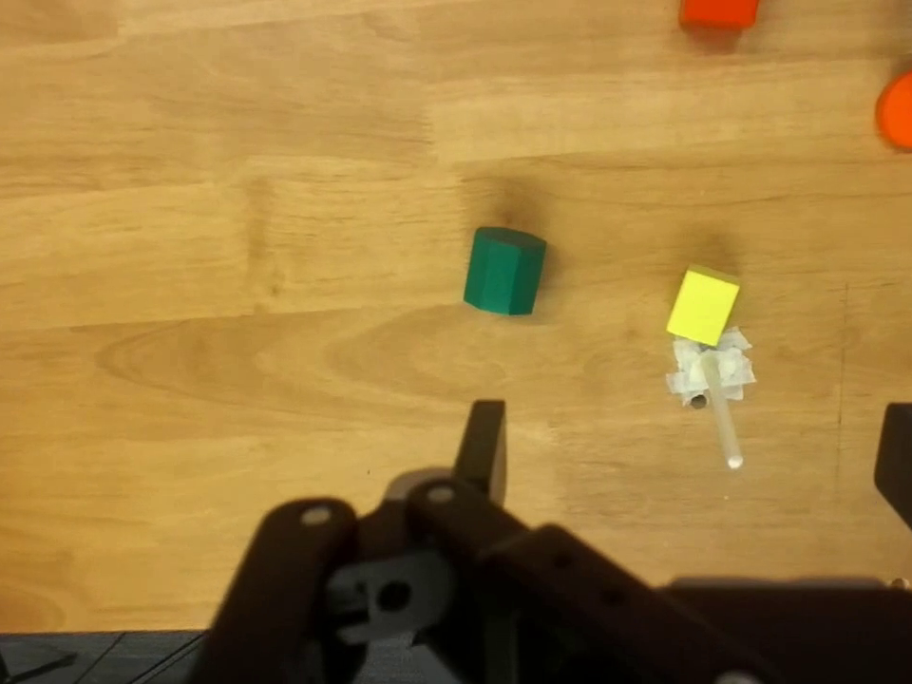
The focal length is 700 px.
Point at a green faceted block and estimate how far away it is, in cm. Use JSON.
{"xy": [508, 250], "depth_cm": 34.7}
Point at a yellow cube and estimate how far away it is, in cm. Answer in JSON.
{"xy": [707, 288], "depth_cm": 35.4}
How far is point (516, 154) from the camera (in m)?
0.37
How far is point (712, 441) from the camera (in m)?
0.41
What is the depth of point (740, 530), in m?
0.43
